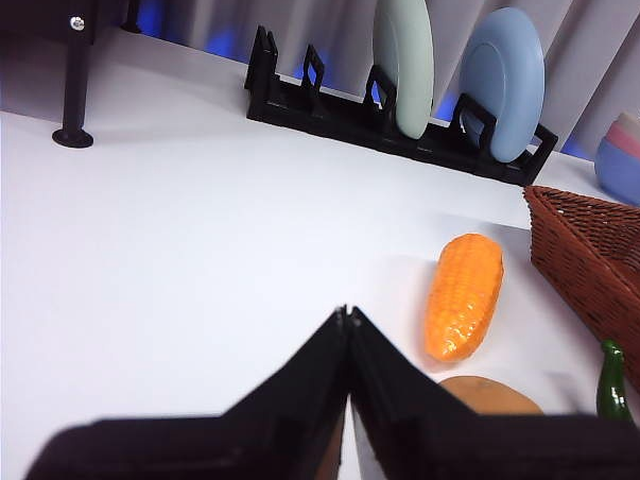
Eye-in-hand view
fingers to the corn at pixel (464, 294) how far
Roughly is fine.
Answer: 19 centimeters
How should the TCP move vertically in its camera image, up or down, to point straight at the potato at pixel (489, 397)?
Answer: Down
do i go right to grab the potato at pixel (489, 397)?
Answer: Yep
how far do I still have to push forward to be even with the potato at pixel (489, 397)
Roughly is fine.
Answer: 6 centimeters
